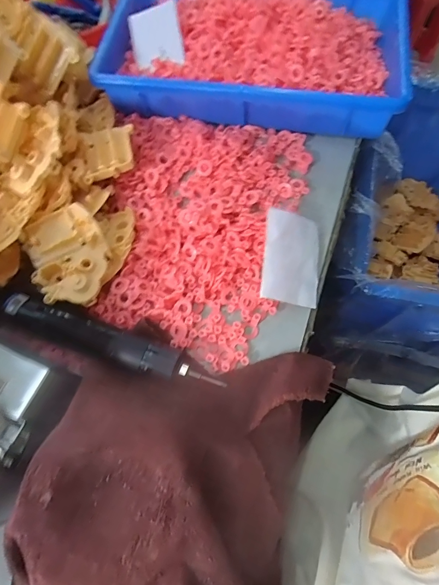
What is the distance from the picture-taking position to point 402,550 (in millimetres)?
208

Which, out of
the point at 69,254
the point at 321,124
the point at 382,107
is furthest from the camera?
the point at 321,124

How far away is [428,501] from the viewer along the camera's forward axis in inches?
8.55

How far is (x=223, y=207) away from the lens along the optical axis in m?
0.371

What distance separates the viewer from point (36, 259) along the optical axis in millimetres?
329

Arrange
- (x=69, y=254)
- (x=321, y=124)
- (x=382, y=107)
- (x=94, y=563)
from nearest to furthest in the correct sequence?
(x=94, y=563) → (x=69, y=254) → (x=382, y=107) → (x=321, y=124)

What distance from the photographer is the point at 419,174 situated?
740 mm

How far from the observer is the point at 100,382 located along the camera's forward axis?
0.289 m

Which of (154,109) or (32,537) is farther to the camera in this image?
(154,109)

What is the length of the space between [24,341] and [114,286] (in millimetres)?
101

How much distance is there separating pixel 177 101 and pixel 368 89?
0.768 ft

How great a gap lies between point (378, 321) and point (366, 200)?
0.232 m

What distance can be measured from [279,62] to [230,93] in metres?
0.085

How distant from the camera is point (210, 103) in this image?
15.91 inches

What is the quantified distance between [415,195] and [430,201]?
0.107 feet

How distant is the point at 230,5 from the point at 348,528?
596mm

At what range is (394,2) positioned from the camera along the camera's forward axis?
449 mm

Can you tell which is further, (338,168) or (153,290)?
(338,168)

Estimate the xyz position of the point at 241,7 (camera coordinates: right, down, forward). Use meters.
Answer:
(0.029, -0.359, 0.432)

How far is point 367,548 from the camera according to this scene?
23.1 centimetres

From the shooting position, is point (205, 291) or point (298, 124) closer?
point (205, 291)

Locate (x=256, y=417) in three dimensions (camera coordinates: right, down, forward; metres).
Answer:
(0.032, 0.106, 0.290)

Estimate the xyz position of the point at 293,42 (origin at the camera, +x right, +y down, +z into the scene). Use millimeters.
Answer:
(91, -304, 413)
